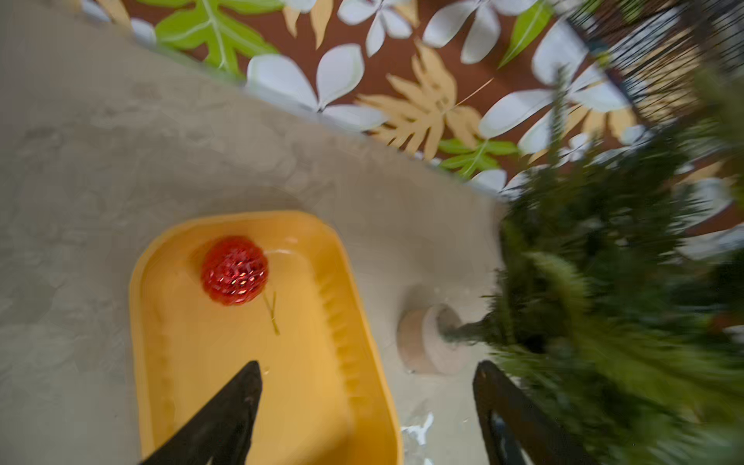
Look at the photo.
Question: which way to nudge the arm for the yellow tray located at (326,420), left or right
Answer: Left.

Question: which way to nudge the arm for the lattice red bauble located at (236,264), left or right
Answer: Left.

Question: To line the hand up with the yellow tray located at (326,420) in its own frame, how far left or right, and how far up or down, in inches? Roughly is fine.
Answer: 2in left / 7in down.

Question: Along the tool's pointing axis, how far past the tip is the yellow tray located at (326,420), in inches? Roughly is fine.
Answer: ~3in.

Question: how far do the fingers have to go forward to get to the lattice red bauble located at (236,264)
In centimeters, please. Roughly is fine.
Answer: ~13cm.

